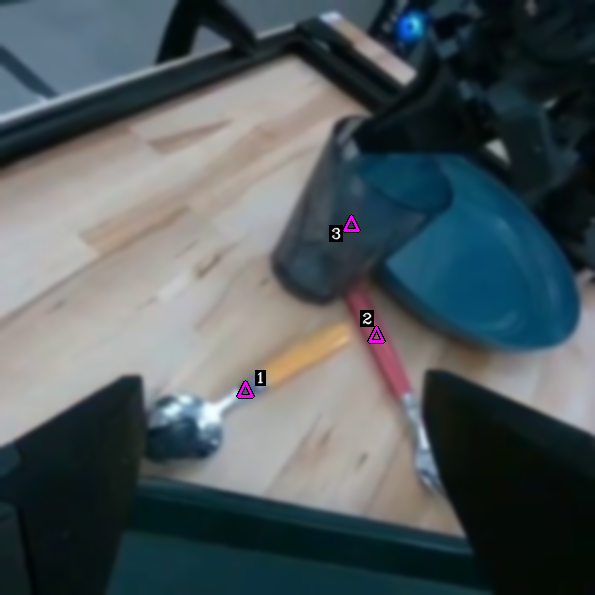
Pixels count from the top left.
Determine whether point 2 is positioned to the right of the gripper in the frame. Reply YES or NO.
YES

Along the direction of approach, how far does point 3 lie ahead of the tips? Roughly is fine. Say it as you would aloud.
twenty-four centimetres

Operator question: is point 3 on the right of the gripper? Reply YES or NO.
YES

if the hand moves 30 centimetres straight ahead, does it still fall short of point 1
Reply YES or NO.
NO

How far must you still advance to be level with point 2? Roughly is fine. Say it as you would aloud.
twenty-seven centimetres

